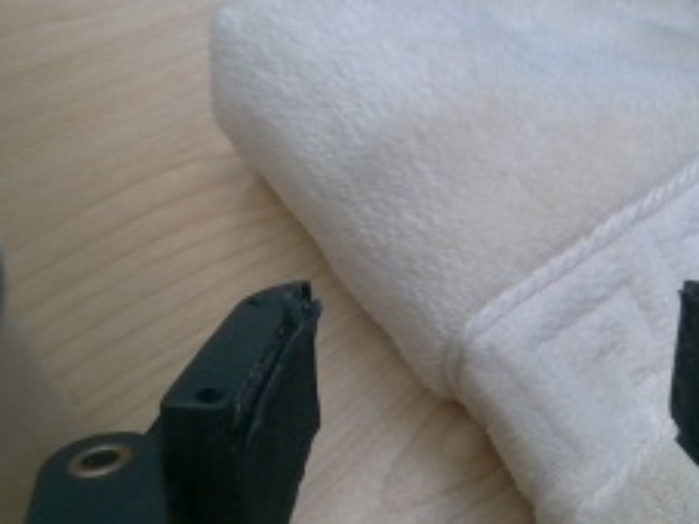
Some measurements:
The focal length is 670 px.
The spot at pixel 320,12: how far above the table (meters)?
0.054

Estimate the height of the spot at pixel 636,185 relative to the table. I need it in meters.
0.046

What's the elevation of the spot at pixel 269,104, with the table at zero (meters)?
0.043

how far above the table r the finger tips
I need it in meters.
0.066

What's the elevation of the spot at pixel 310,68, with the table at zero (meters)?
0.051

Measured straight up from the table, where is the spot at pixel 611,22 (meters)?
0.039

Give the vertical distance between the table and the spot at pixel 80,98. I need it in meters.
0.000

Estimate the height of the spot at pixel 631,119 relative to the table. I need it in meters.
0.048

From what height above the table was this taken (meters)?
0.162

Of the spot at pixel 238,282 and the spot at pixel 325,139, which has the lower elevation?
spot at pixel 238,282

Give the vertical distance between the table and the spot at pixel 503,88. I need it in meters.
0.051

